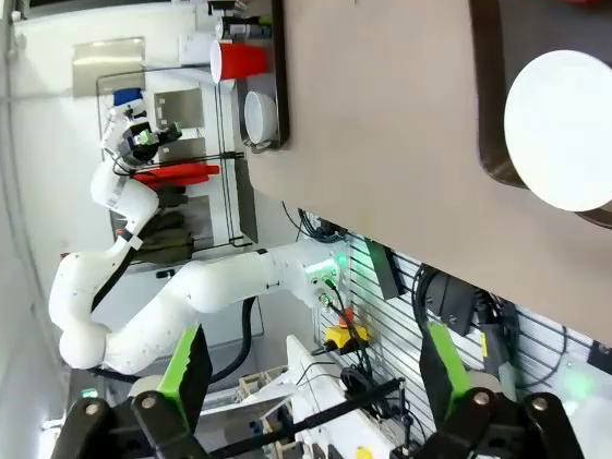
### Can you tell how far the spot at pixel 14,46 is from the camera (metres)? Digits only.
2.35

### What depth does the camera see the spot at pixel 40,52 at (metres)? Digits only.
2.45

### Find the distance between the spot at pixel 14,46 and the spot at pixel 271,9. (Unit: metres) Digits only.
3.02

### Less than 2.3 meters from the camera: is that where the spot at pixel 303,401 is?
yes

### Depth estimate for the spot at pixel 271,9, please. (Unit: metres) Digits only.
0.70

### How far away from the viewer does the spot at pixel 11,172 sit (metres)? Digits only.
2.63

